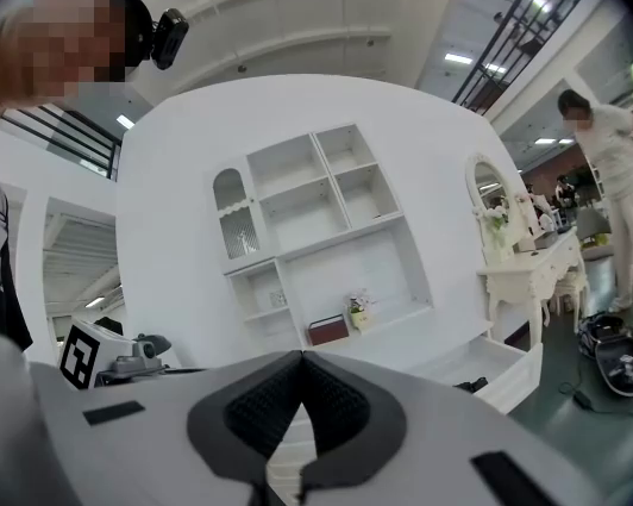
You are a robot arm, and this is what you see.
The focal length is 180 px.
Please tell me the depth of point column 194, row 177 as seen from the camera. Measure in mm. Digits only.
1225
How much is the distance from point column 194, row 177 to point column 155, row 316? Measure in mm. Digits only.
1187
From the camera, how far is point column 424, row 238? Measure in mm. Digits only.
1119
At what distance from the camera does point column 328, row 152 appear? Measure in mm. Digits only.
1195
